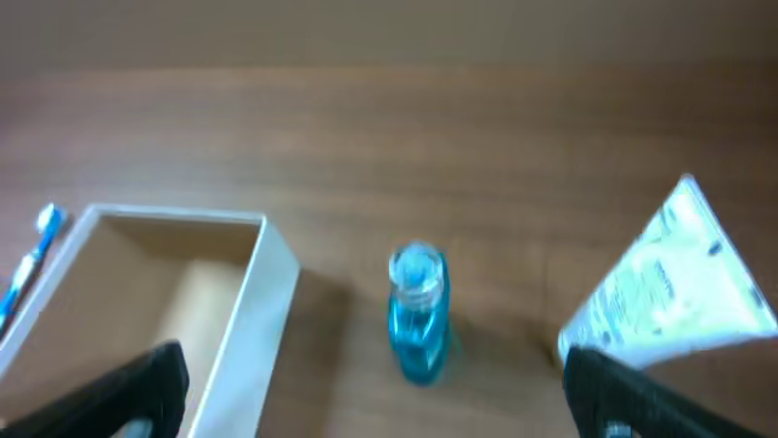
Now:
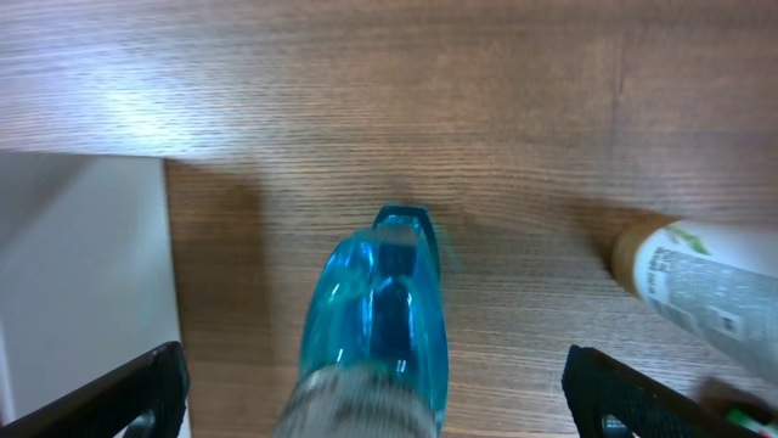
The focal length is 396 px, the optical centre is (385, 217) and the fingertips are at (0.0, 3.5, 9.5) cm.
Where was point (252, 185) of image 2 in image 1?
[346, 291]
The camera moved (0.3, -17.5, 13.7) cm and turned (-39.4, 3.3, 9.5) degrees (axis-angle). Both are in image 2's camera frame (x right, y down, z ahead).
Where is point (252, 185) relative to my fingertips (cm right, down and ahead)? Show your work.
Same point in image 1: (346, 291)
Lens distortion: small
Corrected for the turn = (346, 291) rotated by (39.4, -3.3, -9.5) degrees = (305, 9)
Shift in y = 9 - 185 = -176 px
Pixels from centre = 9 - 217 = -208 px
Depth = (focal length * move down - pixels from centre * move ahead) / shift = (396 * (-17.5) - (-208) * 13.7) / (-176) = (-6930 - (-2849.6)) / (-176) = -4080.4 / (-176) = 23.2 cm
Right of the camera = (x - centre x) * depth / focal length = (252 - 385) * 23.2 / 396 = -7.8 cm
Down from the camera = (y - centre y) * depth / focal length = (185 - 217) * 23.2 / 396 = -1.9 cm
Offset = (right, down, depth) - fingertips = (-7.8, -1.9, 23.2) - (0.0, 3.5, 9.5) = (-7.8, -5.4, 13.7) cm
Between the fingers? no
